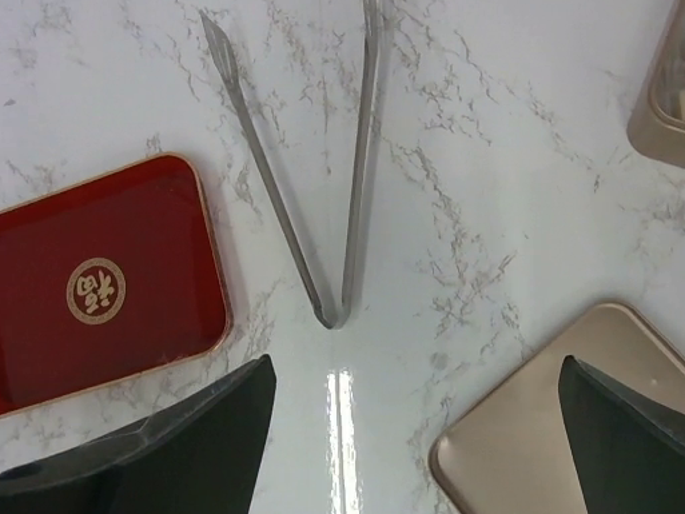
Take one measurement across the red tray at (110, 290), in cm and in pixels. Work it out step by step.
Actual span ≈ 16.4 cm
Edge pixels: (66, 190), (122, 378)
Span in pixels = √((122 - 66)² + (378 - 190)²) = 196 px
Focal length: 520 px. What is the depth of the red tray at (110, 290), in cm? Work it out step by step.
Depth = focal length · actual span / span in pixels = 520 · 16.4 / 196 = 43.5 cm
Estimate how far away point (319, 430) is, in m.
0.395
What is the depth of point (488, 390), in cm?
37.9
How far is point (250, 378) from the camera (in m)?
0.130
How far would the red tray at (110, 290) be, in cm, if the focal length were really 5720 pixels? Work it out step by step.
Depth = focal length · actual span / span in pixels = 5720 · 16.4 / 196 = 478.6 cm
